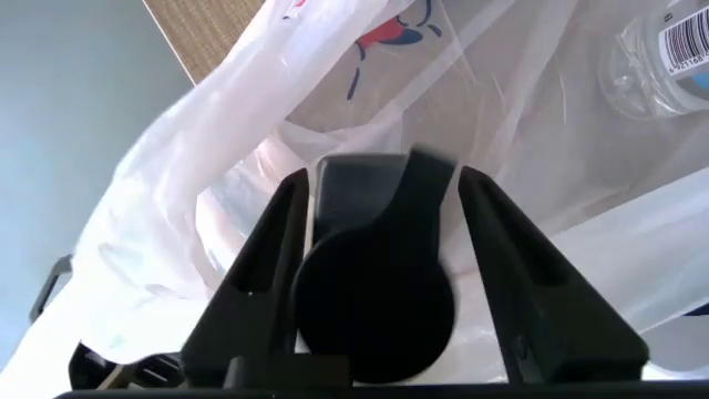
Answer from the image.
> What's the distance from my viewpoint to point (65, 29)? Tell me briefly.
About 85.2cm.
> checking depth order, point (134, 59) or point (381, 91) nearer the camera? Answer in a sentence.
It's point (381, 91).
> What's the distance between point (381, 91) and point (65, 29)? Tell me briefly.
102.4cm
